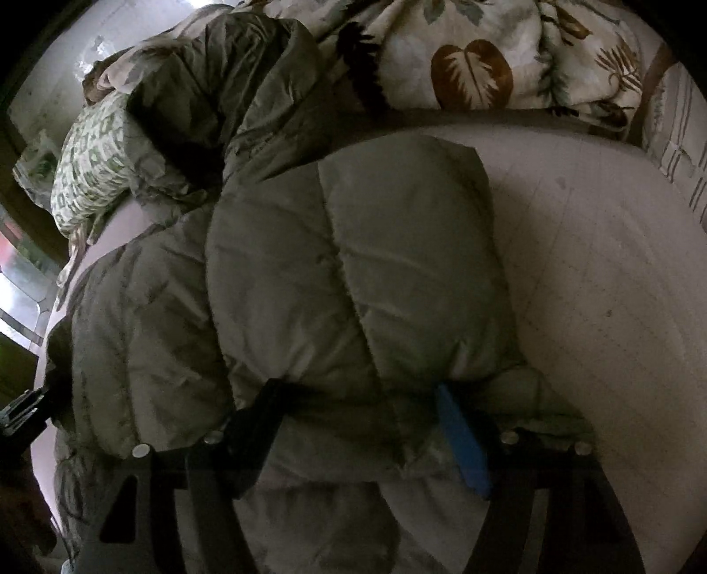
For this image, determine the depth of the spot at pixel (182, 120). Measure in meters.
0.215
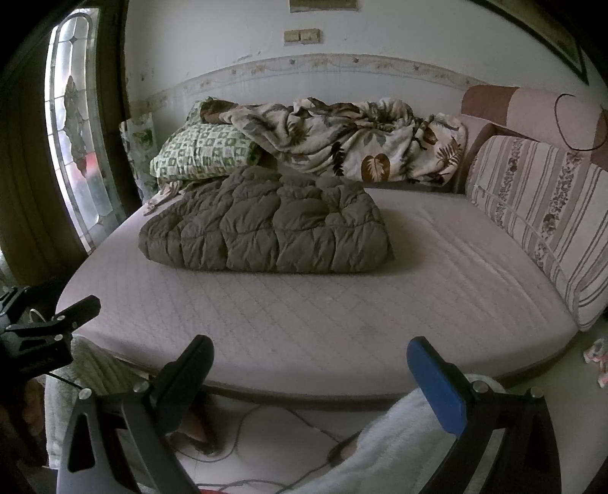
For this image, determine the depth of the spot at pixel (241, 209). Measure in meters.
0.408
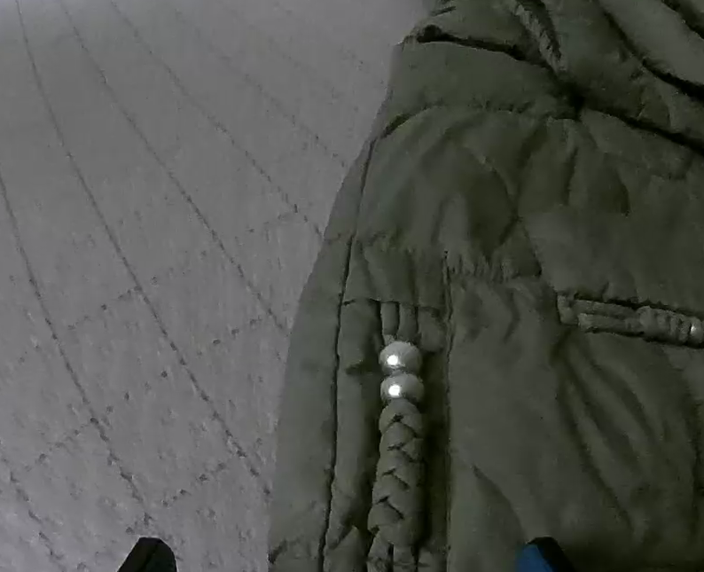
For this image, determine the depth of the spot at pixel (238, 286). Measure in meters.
0.190
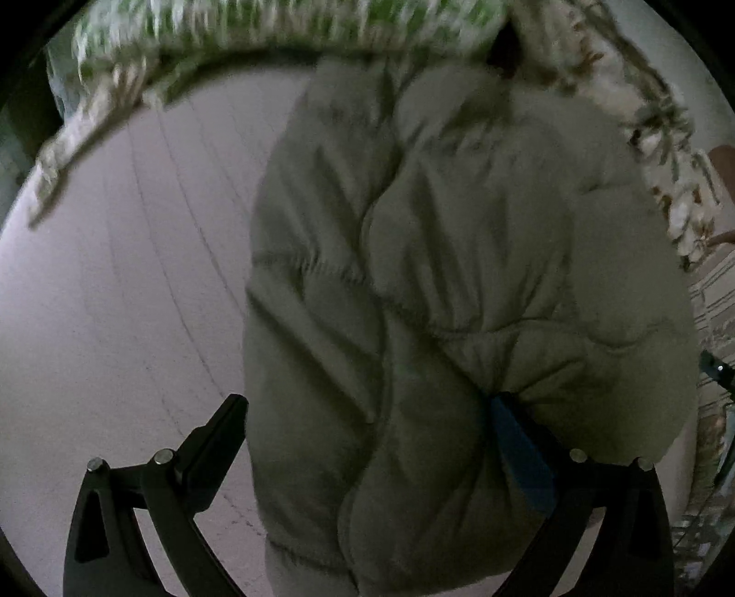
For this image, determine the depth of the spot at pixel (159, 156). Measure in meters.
0.156
